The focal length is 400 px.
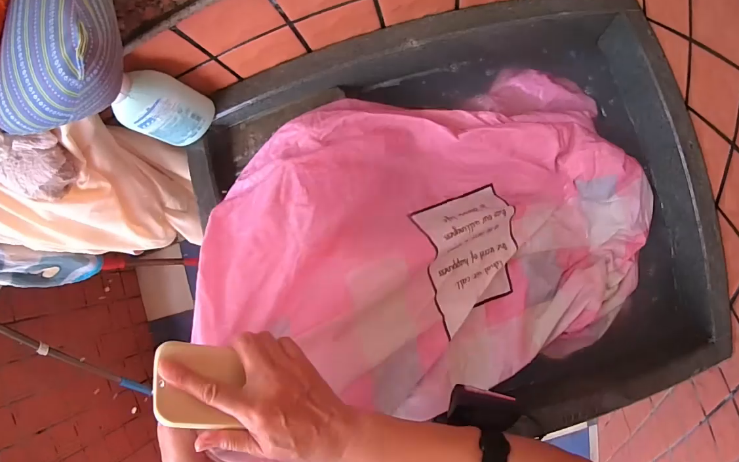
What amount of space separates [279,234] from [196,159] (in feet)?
0.685

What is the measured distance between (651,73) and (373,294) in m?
0.491

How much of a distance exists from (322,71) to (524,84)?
11.78 inches

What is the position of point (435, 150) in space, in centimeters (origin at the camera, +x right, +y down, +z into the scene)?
(8.9, -11.0, 53.6)

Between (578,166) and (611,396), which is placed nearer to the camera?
(611,396)

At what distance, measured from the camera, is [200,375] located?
10.67 inches

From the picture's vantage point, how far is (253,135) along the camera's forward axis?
56.0cm

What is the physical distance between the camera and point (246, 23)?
1.333ft

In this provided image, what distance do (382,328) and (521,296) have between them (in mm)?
207

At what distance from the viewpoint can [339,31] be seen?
0.471 metres

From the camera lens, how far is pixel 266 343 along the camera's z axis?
1.026ft

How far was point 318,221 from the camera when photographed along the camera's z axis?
0.430m

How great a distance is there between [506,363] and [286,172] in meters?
0.363

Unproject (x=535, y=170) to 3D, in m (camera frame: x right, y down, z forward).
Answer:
(0.236, -0.090, 0.538)

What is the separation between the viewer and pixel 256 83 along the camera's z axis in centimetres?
52.1

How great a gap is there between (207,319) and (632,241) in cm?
56.5

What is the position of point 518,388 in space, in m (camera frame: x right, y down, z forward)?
(0.217, 0.223, 0.522)

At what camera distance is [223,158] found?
0.578 m

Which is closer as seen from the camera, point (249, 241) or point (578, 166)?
point (249, 241)

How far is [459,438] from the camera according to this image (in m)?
0.292
